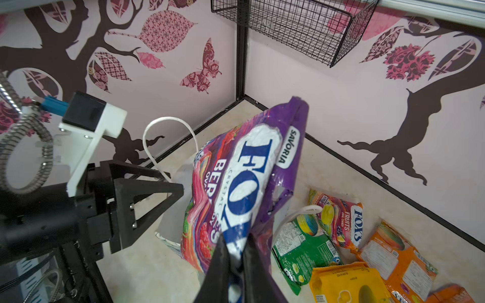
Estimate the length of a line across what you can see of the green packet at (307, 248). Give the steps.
Physical size ≈ 13.9 cm
Edge pixels: (279, 267), (327, 236)
Size in the image = √((327 − 279)² + (267 − 236)²) = 57 px
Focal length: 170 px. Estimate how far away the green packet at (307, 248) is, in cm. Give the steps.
Distance = focal length × physical size / size in the image = 170 × 13.9 / 57 = 41.5 cm
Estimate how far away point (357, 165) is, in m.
0.612
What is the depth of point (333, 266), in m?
0.378
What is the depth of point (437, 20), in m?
0.337
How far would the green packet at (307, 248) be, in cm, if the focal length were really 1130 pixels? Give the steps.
Distance = focal length × physical size / size in the image = 1130 × 13.9 / 57 = 275.6 cm
